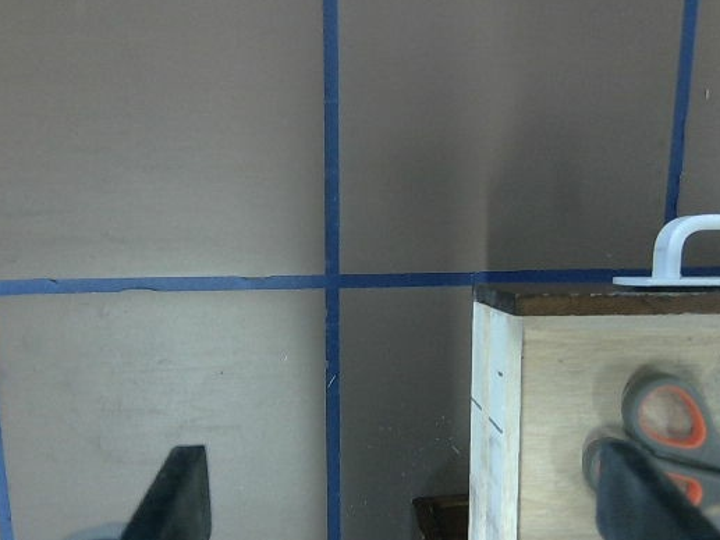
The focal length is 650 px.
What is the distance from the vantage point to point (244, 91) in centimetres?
42.7

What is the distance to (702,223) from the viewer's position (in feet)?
1.403

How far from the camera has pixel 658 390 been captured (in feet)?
1.160

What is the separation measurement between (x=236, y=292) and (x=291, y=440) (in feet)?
0.376

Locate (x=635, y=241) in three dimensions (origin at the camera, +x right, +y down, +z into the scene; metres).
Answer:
(0.194, -0.020, 0.461)

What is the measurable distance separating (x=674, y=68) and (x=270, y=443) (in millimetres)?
381

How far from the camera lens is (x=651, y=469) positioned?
0.126 meters

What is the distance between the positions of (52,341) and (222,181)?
16.1 cm

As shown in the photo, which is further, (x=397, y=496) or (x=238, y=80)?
(x=397, y=496)

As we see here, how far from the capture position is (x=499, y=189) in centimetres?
44.8

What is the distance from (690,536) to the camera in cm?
10.5

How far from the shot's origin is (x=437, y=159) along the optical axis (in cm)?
44.2

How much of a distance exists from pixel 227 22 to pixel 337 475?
0.320 meters

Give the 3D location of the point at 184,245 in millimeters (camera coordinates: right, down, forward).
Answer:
(-118, -16, 439)

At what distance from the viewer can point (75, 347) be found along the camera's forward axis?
1.459 ft

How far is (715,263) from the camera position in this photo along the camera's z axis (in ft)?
1.535

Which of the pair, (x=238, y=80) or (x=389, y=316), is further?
(x=389, y=316)

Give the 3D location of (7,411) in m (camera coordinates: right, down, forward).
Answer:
(-0.245, 0.099, 0.448)

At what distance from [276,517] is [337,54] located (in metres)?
0.329

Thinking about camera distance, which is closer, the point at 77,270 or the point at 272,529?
the point at 77,270

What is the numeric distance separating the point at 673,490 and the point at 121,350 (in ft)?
1.303
